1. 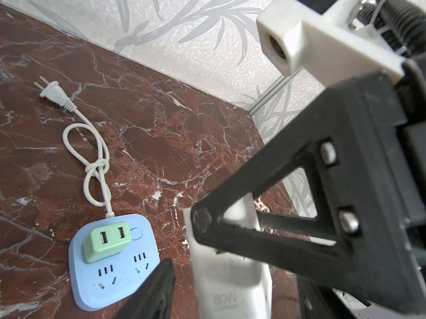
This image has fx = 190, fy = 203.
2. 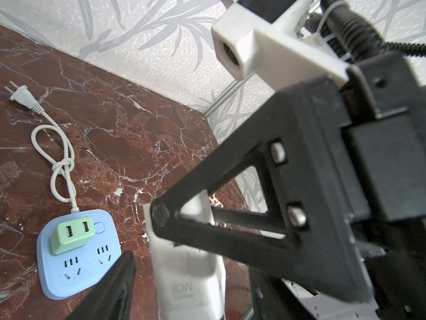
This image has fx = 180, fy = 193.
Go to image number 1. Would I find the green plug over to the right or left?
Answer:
left
